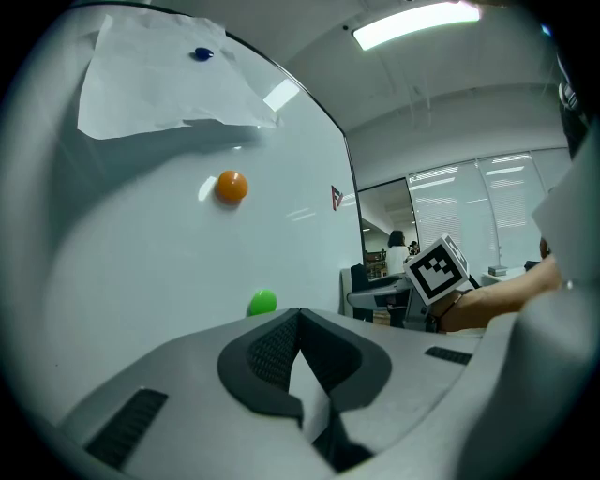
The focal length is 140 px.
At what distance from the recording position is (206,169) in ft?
0.355

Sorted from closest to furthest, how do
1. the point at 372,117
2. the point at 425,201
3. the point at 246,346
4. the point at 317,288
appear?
the point at 246,346, the point at 317,288, the point at 425,201, the point at 372,117

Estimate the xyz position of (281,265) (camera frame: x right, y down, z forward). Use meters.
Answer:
(-0.021, 0.030, 0.163)

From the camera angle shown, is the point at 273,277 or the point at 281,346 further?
the point at 273,277

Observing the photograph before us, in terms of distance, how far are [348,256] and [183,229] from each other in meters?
0.294

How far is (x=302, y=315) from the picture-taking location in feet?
0.312

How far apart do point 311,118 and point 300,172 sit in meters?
0.195

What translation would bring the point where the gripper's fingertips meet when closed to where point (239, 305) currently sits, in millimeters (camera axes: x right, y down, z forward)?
(-64, 7, 9)

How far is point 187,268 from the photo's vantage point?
9.2cm

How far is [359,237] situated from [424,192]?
216.7 cm

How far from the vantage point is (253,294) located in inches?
5.15

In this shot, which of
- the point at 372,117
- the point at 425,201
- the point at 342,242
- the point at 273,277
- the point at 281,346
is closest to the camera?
the point at 281,346

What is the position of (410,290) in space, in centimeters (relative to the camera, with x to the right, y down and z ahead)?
(15.6, 7.1, 16.4)

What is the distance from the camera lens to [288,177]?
0.190 meters

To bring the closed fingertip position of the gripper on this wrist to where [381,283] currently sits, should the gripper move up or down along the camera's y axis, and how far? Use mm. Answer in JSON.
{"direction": "down", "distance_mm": 31}

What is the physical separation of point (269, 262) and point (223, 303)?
2.45 inches

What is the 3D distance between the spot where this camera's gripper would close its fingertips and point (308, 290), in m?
0.085

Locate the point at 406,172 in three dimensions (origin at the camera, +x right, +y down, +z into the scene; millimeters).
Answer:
(1619, -1022, 1739)

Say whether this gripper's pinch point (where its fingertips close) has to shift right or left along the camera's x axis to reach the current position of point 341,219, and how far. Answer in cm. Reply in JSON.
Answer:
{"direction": "right", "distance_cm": 8.4}

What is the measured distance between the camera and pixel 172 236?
0.086 meters

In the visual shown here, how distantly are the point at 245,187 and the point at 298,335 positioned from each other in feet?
0.451

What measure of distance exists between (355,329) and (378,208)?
10.013 ft

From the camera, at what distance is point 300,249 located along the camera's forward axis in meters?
0.190

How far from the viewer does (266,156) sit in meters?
0.164

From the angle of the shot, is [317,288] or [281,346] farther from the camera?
[317,288]

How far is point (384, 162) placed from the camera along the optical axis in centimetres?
193.5
